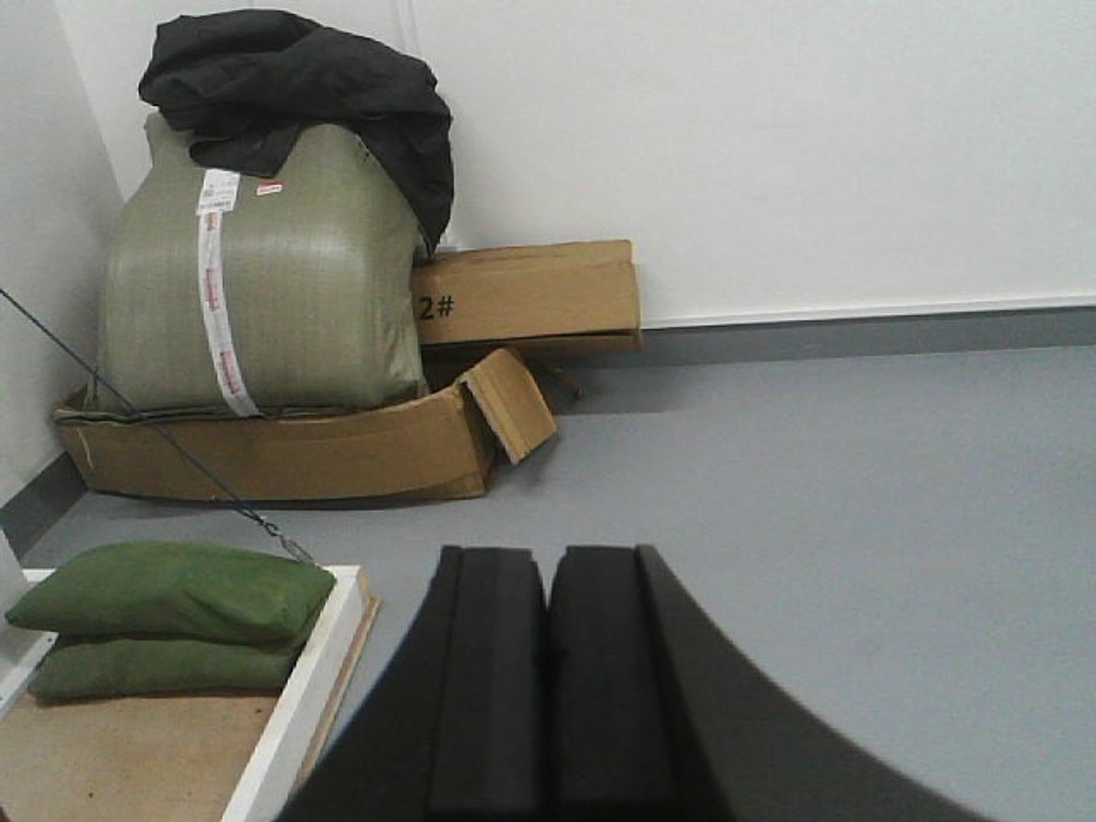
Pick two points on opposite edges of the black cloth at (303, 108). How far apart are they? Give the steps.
True span ≈ 61.9 cm
Endpoints: (153, 52), (453, 164)
Apparent span = sqrt((453 - 153)^2 + (164 - 52)^2) = 320 px
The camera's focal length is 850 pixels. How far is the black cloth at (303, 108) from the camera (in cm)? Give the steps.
Depth = focal length * true span / apparent span = 850 * 61.9 / 320 = 164.4 cm
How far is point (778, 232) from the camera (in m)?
1.96
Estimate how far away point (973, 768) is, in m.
1.08
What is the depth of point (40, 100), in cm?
185.4
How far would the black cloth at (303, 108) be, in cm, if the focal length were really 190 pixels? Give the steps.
Depth = focal length * true span / apparent span = 190 * 61.9 / 320 = 36.8 cm
